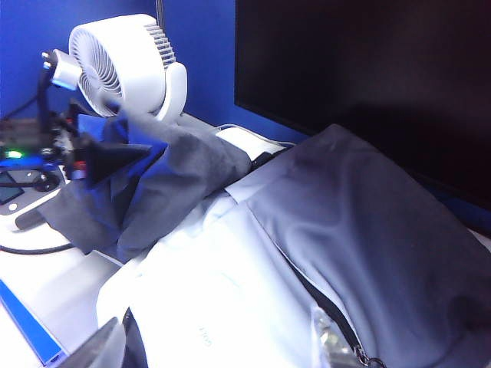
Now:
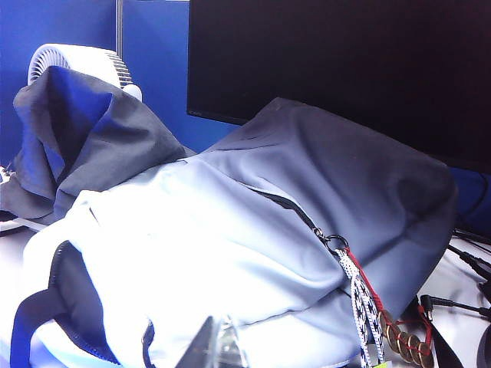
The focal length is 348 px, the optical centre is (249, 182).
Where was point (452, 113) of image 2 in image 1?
out of view
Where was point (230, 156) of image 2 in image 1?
[278, 219]
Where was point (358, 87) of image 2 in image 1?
[432, 123]
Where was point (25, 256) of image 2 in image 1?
[100, 313]
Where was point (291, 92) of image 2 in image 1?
[351, 109]
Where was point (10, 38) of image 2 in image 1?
[44, 16]
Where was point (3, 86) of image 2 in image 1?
hidden
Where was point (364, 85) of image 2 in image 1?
[439, 122]
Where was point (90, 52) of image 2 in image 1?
[129, 31]
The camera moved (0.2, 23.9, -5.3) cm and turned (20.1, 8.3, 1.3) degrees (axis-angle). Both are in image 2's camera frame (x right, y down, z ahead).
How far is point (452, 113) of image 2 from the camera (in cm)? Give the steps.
Same point in image 1: out of view, so can't triangulate
Depth ≈ 50.2 cm
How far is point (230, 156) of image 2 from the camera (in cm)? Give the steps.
Same point in image 1: (278, 219)
Lens distortion: small
With the camera's turn undone = (278, 219) rotated by (-20.1, -8.3, -1.3) degrees = (230, 353)
Parallax in y = 353 − 156 = 197 px
Pixels from centre = 353 − 182 = 171 px
Depth = (focal length × move down − pixels from centre × move ahead) ÷ parallax = (348 × 23.9 − 171 × (-5.3)) ÷ 197 = (8317.2 − (-906.3)) ÷ 197 = 9223.5 ÷ 197 = 46.8 cm
